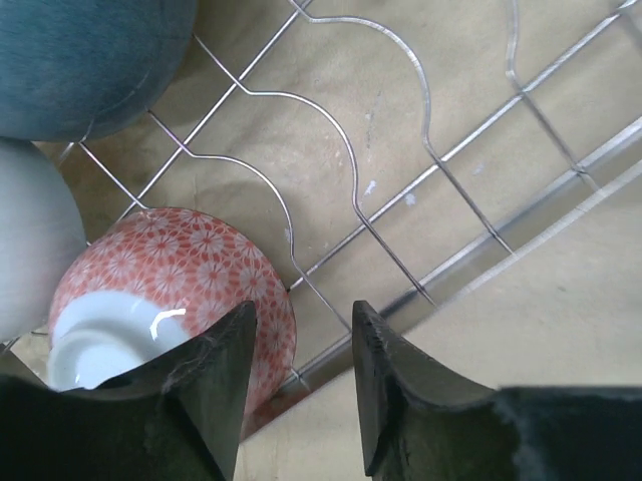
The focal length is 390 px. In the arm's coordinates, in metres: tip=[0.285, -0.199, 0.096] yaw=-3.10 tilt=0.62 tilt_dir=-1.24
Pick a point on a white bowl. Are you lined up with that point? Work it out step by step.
White bowl: at (41, 224)
Spot straight below the gripper: (337, 254)
Offset right in the image ≈ -0.125 m
Offset up in the image ≈ 0.024 m
Image right, in the arm's axes = (cos(yaw), sin(yaw)) = (cos(-3.10), sin(-3.10)) = (-0.999, -0.042)
Image up, in the arm's axes = (-sin(yaw), cos(yaw)) = (0.042, -0.999)
Move = offset right × image right + offset up × image up = -0.125 × (-0.999, -0.042) + 0.024 × (0.042, -0.999) = (0.126, -0.019) m
Goal = tip + move = (0.285, -0.199) + (0.126, -0.019) = (0.411, -0.218) m
Length of the move = √(0.126² + (-0.019)²) = 0.127 m
Lined up (within 0.02 m)? 0.127 ≥ 0.02, so no
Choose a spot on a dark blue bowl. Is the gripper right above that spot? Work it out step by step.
Dark blue bowl: at (85, 64)
Spot straight below the gripper: (337, 254)
Offset right in the image ≈ -0.072 m
Offset up in the image ≈ 0.086 m
Image right, in the arm's axes = (cos(yaw), sin(yaw)) = (cos(-3.10), sin(-3.10)) = (-0.999, -0.042)
Image up, in the arm's axes = (-sin(yaw), cos(yaw)) = (0.042, -0.999)
Move = offset right × image right + offset up × image up = -0.072 × (-0.999, -0.042) + 0.086 × (0.042, -0.999) = (0.076, -0.083) m
Goal = tip + move = (0.285, -0.199) + (0.076, -0.083) = (0.361, -0.282) m
Length of the move = √(0.076² + (-0.083)²) = 0.113 m
Lined up (within 0.02 m)? 0.113 ≥ 0.02, so no
